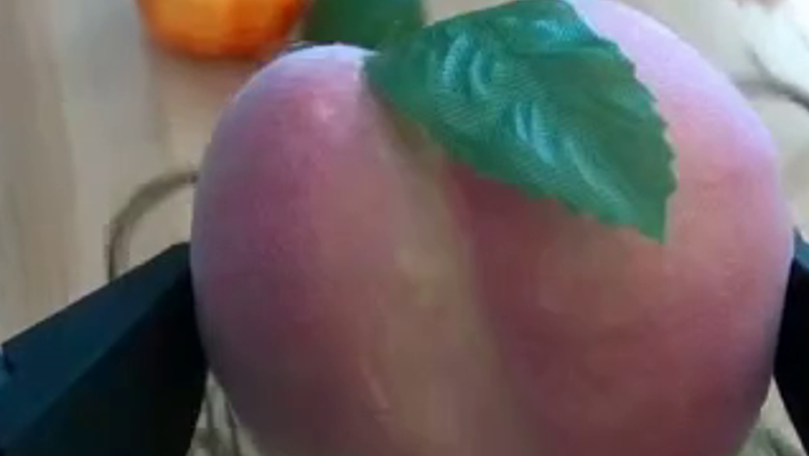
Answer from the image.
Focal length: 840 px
<question>What does the leaf measure across, in centimetres? Roughly is fine.</question>
<answer>~3 cm.</answer>
